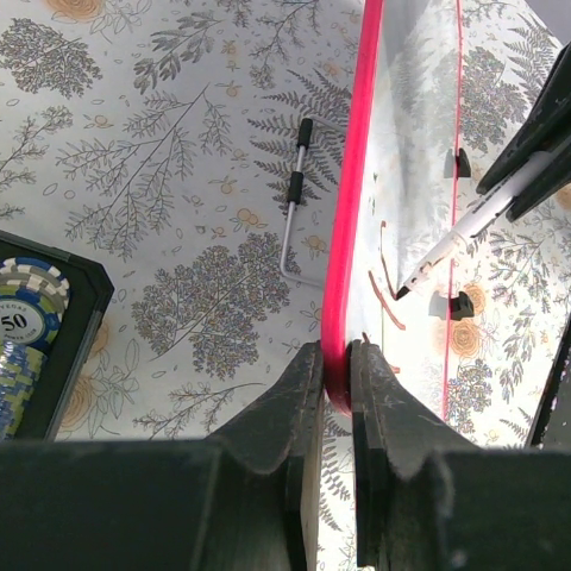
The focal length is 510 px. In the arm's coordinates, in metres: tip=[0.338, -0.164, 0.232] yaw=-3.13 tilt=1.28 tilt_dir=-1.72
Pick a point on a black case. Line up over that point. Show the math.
Black case: pixel (88, 293)
Where the gripper would land: (186, 424)
Gap right in the picture ≈ -0.070 m
Gap up in the picture ≈ 0.061 m
Picture right, in the arm's axes = (cos(yaw), sin(yaw)) = (cos(-3.13), sin(-3.13)) = (-1.000, -0.012)
Picture up, in the arm's axes = (-sin(yaw), cos(yaw)) = (0.012, -1.000)
Move = gap right * picture right + gap up * picture up = -0.070 * (-1.000, -0.012) + 0.061 * (0.012, -1.000) = (0.071, -0.060) m
New position = tip + move = (0.338, -0.164) + (0.071, -0.060) = (0.409, -0.224) m
Length of the move = sqrt(0.071^2 + (-0.060)^2) = 0.093 m
Lined up before moving (within 0.02 m)? 0.093 >= 0.02, so no
